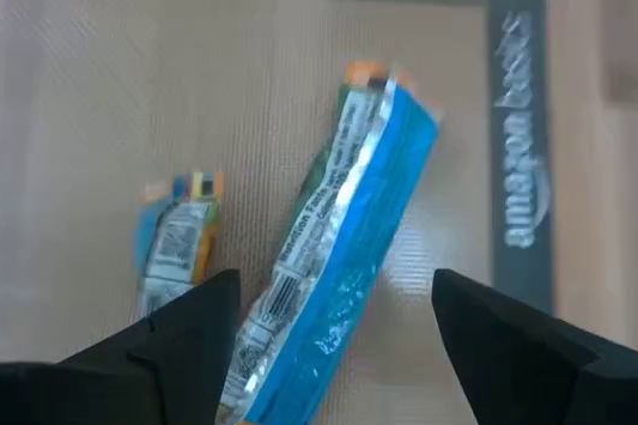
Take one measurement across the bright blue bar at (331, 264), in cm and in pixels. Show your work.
Actual span ≈ 3.4 cm
Opposite edges: (282, 244), (374, 283)
Apparent span = sqrt((374 - 282)^2 + (283 - 244)^2) = 100 px
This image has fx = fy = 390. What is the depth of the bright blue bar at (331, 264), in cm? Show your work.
Distance = focal length * actual span / apparent span = 390 * 3.4 / 100 = 13.3 cm
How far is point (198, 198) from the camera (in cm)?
14.3
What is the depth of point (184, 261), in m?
0.125
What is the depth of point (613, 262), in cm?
15.0
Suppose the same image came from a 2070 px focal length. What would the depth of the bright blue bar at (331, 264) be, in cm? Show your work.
Distance = focal length * actual span / apparent span = 2070 * 3.4 / 100 = 70.4 cm
